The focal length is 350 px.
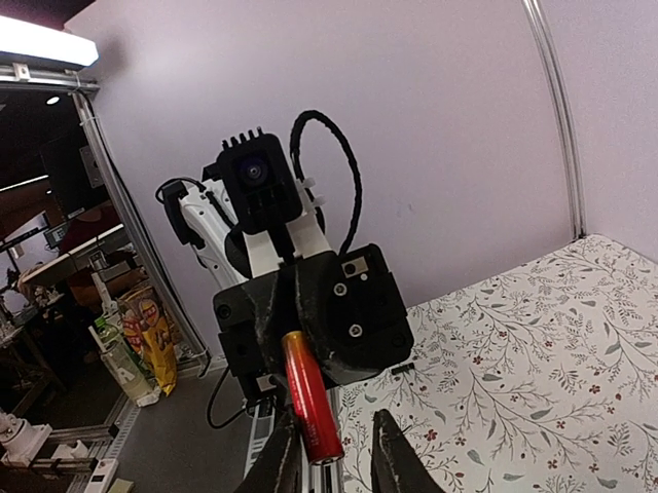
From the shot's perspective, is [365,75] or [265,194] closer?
[265,194]

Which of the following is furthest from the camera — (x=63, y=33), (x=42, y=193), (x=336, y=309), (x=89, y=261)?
(x=42, y=193)

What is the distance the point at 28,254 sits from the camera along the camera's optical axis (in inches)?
112.11

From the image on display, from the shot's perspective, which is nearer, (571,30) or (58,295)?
(571,30)

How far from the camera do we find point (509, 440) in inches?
14.58

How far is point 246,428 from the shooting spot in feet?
1.845

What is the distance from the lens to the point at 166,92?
62.8 centimetres

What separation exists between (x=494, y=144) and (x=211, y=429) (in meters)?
0.839

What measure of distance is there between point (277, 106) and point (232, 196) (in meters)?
0.541

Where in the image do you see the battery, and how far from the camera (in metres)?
(314,401), 0.091 metres

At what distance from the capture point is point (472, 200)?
74.5 centimetres

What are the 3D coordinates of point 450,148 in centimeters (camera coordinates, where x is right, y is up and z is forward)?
(25.8, 20.5, 70.4)

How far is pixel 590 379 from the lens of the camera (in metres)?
0.387

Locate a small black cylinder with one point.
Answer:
[403,366]

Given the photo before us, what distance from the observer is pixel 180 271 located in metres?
0.757

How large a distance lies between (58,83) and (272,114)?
17.40 inches

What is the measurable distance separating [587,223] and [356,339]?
87.2 cm

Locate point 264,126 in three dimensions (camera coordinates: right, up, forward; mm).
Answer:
(-131, 235, 667)

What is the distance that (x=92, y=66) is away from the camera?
0.579 metres
